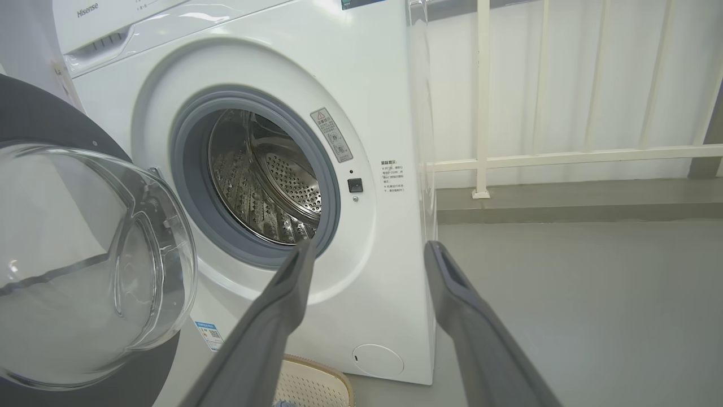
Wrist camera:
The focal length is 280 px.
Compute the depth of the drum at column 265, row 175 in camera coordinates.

820mm.

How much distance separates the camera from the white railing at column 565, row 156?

1023mm.

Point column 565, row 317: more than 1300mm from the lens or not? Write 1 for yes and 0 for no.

0

